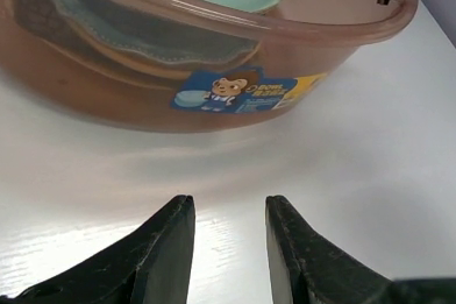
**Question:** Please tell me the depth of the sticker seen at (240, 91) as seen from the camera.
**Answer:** 35.5 centimeters.

